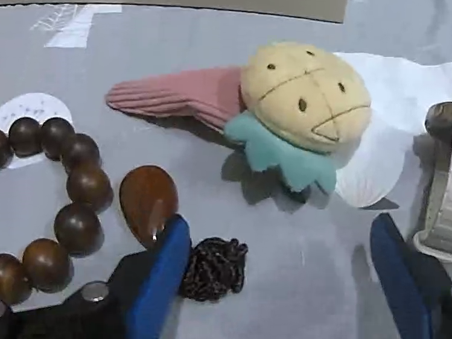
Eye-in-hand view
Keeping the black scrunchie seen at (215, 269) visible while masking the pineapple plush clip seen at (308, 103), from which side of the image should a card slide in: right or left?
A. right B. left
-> A
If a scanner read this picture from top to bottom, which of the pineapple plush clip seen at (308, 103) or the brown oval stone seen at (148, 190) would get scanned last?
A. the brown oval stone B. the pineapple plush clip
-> A
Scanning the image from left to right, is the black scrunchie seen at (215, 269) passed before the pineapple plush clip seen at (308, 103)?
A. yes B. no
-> A
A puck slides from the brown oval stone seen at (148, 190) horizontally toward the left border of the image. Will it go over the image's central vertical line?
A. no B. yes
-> A
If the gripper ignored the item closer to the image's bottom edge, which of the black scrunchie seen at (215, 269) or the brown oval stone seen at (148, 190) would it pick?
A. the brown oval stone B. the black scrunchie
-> A
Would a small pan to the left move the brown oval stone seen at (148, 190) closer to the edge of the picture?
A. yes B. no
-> B
